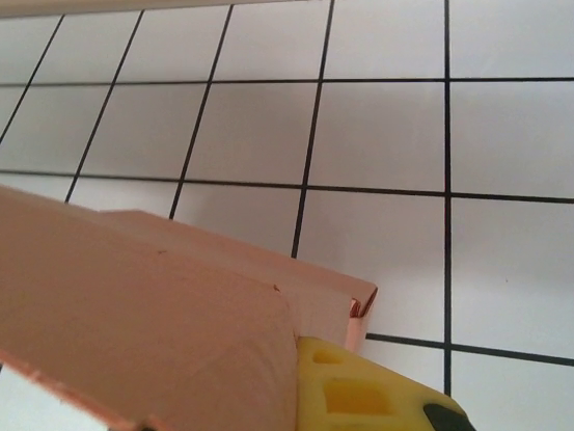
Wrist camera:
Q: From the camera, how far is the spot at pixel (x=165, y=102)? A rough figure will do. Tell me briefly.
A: Estimated at 364 mm.
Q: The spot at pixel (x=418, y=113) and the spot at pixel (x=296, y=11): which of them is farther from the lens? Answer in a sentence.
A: I'd go with the spot at pixel (x=296, y=11).
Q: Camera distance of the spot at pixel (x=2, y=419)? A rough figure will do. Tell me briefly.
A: 273 mm or so.
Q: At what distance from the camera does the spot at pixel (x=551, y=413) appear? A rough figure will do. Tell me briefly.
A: About 219 mm.
